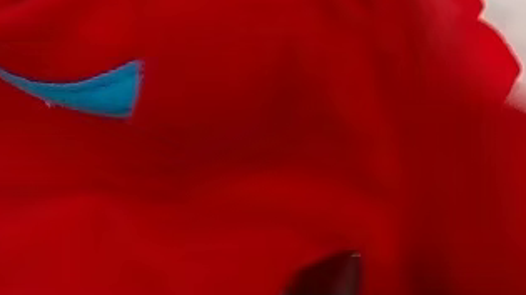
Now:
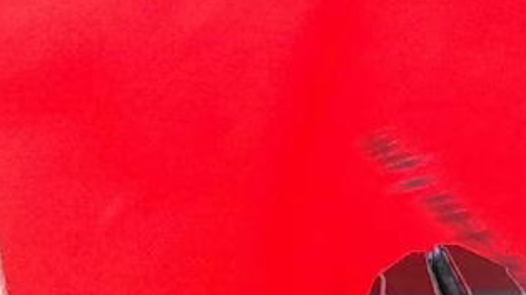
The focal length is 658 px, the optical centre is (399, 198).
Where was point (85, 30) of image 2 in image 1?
out of view
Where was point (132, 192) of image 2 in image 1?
out of view
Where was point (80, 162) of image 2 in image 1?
out of view
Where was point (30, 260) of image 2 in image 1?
out of view
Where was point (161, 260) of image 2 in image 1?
out of view
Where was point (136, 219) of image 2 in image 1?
out of view
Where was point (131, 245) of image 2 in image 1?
out of view
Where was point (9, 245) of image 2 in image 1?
out of view
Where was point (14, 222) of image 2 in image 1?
out of view
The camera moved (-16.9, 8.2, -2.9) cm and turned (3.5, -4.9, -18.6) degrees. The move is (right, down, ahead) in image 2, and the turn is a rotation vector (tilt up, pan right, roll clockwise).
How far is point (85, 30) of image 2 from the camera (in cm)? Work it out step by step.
Match in image 1: out of view, so can't triangulate
Depth by eye ≈ 17.5 cm
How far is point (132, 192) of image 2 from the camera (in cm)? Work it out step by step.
Match in image 1: out of view, so can't triangulate
Depth by eye ≈ 13.8 cm
